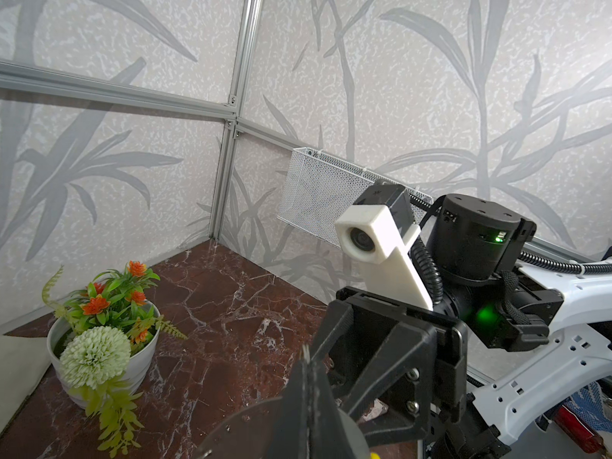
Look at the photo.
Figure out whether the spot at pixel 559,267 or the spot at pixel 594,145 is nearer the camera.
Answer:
the spot at pixel 559,267
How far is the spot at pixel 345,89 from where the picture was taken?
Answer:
~25.9 inches
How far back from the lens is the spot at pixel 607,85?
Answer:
~18.9 inches
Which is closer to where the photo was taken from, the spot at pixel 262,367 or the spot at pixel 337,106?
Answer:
the spot at pixel 262,367
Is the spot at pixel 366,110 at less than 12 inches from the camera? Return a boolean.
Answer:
false
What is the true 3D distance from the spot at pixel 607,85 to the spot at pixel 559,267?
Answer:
~17.9 inches
